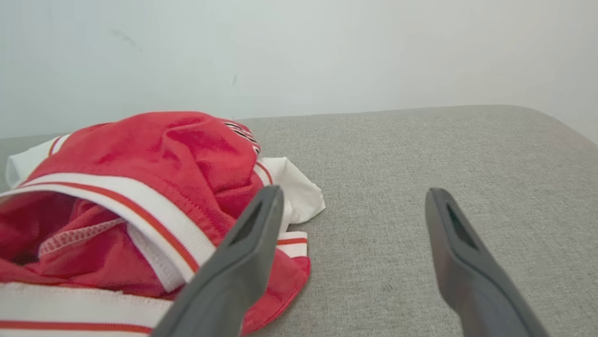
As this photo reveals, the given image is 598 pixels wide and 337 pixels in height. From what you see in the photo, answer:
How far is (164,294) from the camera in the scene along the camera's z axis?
20.0cm

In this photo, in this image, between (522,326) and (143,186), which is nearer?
(522,326)

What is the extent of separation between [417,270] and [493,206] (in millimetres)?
95

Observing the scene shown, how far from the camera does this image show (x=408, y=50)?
61.1cm

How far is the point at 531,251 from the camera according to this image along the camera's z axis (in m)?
0.230

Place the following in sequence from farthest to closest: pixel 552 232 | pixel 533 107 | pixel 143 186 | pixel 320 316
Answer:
pixel 533 107 > pixel 552 232 > pixel 320 316 > pixel 143 186

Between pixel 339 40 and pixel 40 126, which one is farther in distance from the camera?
pixel 40 126

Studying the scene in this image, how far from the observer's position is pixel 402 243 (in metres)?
0.245

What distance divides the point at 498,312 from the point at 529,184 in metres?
0.279

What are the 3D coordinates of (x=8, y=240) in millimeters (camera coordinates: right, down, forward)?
(-129, 32, 183)

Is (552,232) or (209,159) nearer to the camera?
(209,159)

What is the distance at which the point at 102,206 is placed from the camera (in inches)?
6.99

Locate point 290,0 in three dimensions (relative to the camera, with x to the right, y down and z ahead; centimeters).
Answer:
(-1.5, -26.8, 57.8)

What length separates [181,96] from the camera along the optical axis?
0.670m

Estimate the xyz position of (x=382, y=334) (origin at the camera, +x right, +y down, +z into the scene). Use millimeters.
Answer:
(45, 90, 198)

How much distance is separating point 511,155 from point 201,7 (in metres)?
0.506

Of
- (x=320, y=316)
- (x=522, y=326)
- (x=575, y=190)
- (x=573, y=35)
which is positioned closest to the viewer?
(x=522, y=326)

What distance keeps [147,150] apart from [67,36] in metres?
0.567

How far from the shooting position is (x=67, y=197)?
0.192 m

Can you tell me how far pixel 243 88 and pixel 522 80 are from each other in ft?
1.712

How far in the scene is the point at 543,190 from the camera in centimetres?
28.3

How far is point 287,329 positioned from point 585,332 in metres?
0.165

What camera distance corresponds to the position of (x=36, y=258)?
0.191 m
